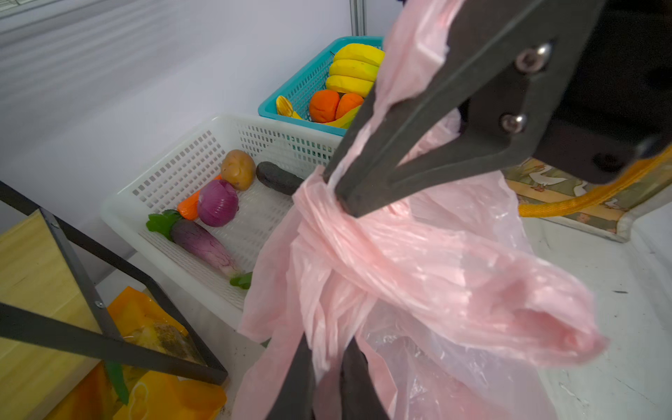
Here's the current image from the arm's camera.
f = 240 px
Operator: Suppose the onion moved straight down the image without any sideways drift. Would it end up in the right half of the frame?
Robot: no
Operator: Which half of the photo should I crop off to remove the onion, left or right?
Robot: left
